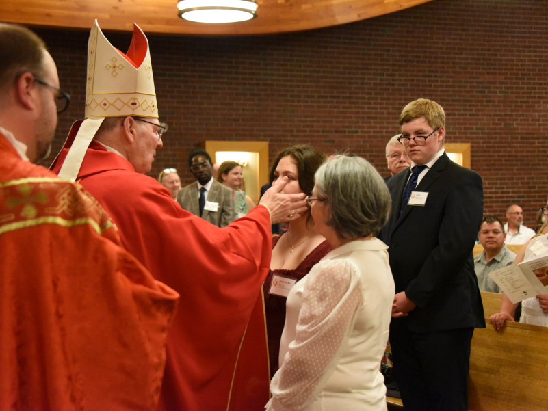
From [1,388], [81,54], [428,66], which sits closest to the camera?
[1,388]

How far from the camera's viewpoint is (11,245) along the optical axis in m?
1.04

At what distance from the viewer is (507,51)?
924cm

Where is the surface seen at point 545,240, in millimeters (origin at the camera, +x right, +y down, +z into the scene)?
(1613, 207, 3315)

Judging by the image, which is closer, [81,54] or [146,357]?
[146,357]

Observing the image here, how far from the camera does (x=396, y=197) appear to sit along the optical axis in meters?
2.72

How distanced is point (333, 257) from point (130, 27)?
20.8 ft

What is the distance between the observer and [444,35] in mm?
9008

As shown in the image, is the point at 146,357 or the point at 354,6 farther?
the point at 354,6

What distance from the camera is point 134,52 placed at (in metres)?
2.09

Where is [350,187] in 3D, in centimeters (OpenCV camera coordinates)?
(22, -5, 162)

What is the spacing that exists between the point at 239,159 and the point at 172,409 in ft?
22.0

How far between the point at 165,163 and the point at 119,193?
642 cm

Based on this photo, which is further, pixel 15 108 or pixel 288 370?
pixel 288 370

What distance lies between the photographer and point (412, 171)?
8.84 feet

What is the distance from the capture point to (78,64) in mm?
7594

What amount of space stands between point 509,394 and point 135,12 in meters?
6.30

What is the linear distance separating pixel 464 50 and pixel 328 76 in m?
2.39

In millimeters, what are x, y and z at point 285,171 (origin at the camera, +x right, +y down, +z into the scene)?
(47, -138, 2267)

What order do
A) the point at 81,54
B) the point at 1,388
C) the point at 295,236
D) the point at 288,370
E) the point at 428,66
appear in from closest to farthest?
the point at 1,388, the point at 288,370, the point at 295,236, the point at 81,54, the point at 428,66

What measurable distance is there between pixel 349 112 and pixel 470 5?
8.97ft

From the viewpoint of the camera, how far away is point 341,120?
8.68 metres

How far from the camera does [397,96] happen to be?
8876 millimetres
